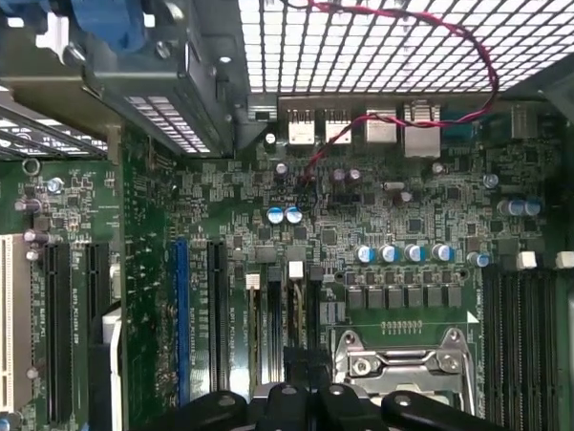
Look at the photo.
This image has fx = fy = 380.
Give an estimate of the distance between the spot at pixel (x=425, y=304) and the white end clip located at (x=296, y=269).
About 7.5 centimeters apart.
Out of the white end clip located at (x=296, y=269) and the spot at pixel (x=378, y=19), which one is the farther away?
The white end clip located at (x=296, y=269) is the more distant one.
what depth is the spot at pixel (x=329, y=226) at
The spot at pixel (x=329, y=226) sits about 19.9 centimeters away.
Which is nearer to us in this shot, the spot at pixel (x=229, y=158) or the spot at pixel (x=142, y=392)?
The spot at pixel (x=142, y=392), it seems.
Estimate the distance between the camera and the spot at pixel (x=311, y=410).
11.3 centimeters.
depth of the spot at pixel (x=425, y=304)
Depth: 20.0 centimeters.
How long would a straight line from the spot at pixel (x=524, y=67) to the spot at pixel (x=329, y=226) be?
About 10.7 centimeters, straight-line.
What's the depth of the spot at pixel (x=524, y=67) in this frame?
Depth: 13.9 centimeters.
